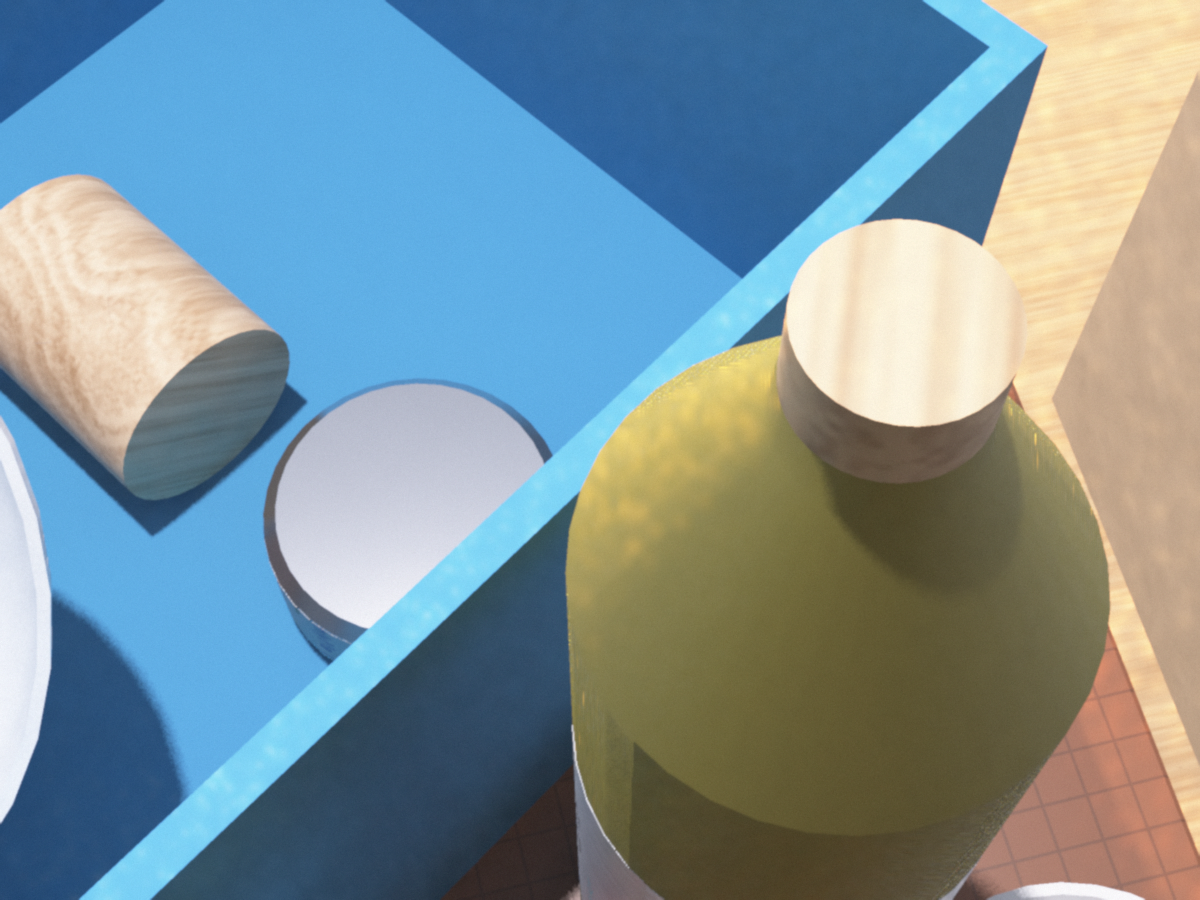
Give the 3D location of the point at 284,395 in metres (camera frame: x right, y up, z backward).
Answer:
(-0.097, 0.017, -0.581)

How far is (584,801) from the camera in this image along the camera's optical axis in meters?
0.374

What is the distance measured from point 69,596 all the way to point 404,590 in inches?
4.27

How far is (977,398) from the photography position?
230mm

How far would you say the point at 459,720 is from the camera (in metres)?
0.420

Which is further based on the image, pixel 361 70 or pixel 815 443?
pixel 361 70

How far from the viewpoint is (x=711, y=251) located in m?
0.602

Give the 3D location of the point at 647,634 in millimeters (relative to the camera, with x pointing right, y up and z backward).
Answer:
(7, -28, -284)

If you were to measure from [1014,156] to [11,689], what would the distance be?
1.250 meters

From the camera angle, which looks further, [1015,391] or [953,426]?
[1015,391]

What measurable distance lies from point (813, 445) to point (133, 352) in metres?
0.317

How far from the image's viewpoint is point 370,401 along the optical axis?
0.540m

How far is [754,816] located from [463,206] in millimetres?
359

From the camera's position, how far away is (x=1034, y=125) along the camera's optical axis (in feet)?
5.143

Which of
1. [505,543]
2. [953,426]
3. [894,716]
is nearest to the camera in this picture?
[953,426]

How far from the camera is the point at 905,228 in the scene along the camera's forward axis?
0.791 feet

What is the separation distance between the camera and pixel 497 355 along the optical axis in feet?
1.926

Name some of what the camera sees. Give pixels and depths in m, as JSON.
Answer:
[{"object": "can", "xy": [387, 497], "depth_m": 0.526}, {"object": "cylinder", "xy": [130, 338], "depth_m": 0.519}]
